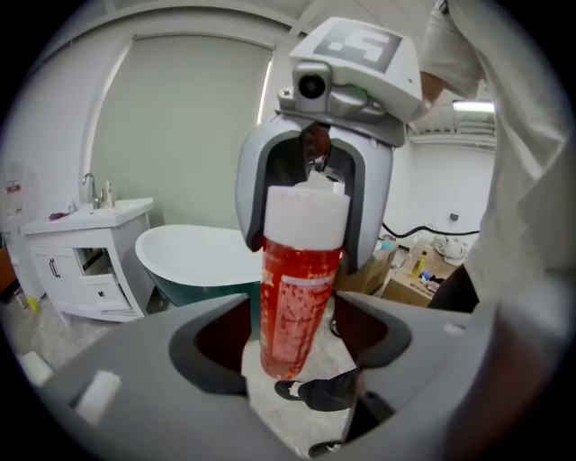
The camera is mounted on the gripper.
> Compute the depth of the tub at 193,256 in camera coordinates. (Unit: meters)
0.749m
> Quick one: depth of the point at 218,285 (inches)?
15.0in
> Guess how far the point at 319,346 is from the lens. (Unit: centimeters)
70.9cm
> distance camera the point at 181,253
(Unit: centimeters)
67.8cm
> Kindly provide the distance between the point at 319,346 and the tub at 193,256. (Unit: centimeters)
99.5cm
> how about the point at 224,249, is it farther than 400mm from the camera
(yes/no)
Yes
